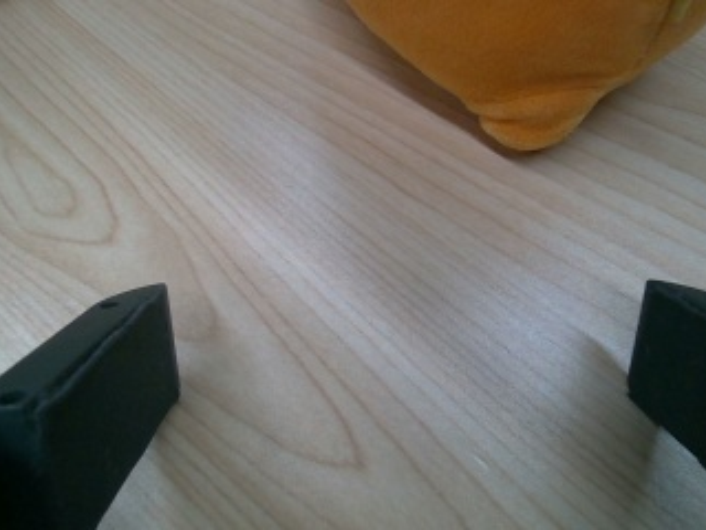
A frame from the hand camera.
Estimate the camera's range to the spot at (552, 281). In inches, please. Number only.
4.3
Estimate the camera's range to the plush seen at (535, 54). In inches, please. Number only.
3.8
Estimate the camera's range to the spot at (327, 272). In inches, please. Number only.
4.3
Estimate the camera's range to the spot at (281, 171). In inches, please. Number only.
4.8
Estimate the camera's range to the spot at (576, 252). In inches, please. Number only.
4.4
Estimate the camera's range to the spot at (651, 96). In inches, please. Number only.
5.3
